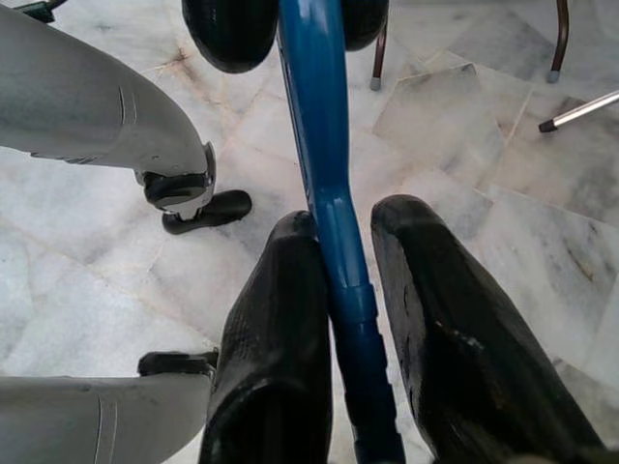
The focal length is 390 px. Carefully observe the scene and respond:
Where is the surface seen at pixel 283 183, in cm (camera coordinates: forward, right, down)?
(88.5, -5.7, -10.0)

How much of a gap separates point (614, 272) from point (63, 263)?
120.6 cm

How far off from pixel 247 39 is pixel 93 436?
0.911 ft

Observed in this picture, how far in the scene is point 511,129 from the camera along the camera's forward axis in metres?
0.950

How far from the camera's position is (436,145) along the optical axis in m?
0.929

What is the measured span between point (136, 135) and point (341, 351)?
30.0 cm

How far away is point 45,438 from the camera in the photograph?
0.230 meters

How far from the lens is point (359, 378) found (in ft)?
0.243

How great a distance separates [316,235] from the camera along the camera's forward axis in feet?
0.271

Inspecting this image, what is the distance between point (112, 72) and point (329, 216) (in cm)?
27.7

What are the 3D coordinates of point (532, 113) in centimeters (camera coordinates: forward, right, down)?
(96.4, 55.4, -28.2)

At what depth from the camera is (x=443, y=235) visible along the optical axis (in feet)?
0.247

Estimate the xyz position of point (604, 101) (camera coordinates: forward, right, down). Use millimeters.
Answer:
(868, 658, -280)

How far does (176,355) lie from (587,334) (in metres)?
0.837

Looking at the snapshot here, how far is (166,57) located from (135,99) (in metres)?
0.772

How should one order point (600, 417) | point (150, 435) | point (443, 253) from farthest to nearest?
point (600, 417) → point (150, 435) → point (443, 253)

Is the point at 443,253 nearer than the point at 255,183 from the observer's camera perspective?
Yes

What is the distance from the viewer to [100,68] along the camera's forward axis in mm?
276

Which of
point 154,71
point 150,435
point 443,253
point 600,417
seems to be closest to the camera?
point 443,253

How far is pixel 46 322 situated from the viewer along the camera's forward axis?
2.559 ft

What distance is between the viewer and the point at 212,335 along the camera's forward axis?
787 mm

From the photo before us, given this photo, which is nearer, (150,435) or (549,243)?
(150,435)

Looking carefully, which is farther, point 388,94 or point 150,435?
point 388,94
